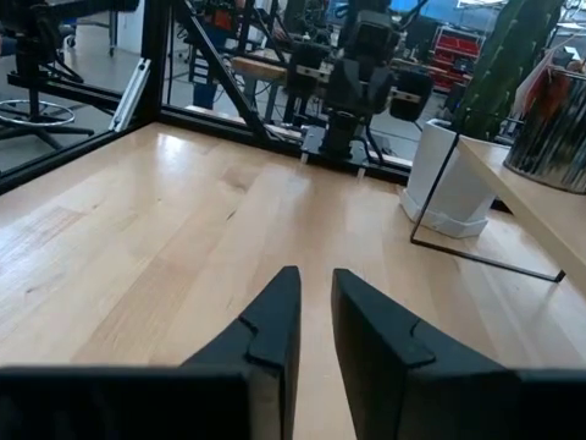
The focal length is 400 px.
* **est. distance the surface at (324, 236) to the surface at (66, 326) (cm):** 29
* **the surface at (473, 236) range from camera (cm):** 59
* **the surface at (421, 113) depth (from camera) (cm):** 56
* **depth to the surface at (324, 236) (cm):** 48
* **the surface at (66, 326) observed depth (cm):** 27
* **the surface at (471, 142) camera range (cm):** 45
